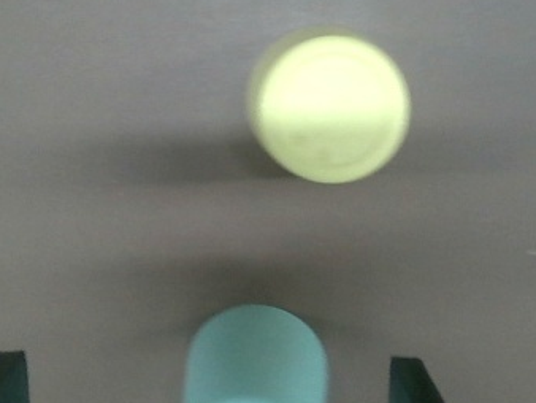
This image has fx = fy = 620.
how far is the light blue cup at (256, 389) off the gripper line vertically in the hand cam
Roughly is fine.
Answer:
2 inches down.
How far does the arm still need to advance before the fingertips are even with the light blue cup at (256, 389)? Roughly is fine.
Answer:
3 inches.
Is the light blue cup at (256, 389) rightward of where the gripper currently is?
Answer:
Yes.
